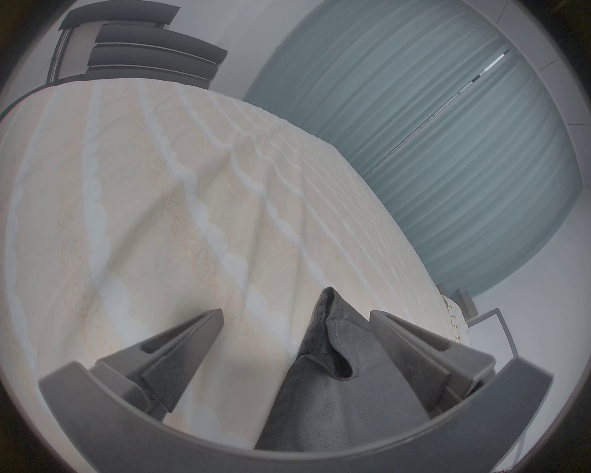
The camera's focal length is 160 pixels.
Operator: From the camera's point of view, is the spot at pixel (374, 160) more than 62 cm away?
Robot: yes
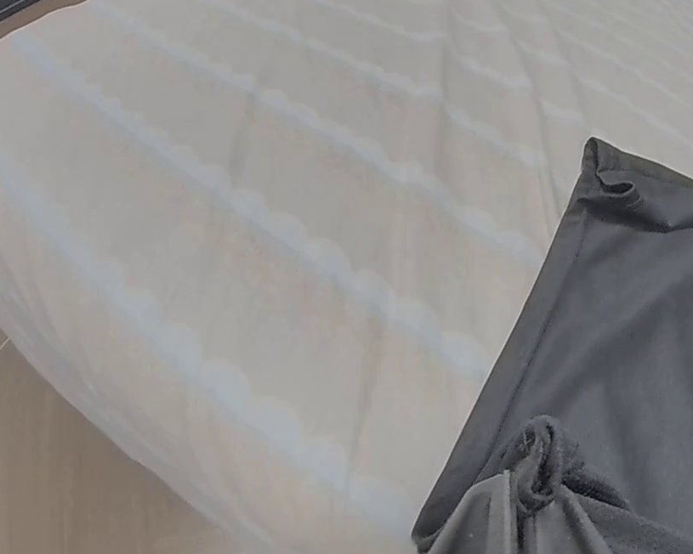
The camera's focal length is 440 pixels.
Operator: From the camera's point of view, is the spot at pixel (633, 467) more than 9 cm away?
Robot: yes
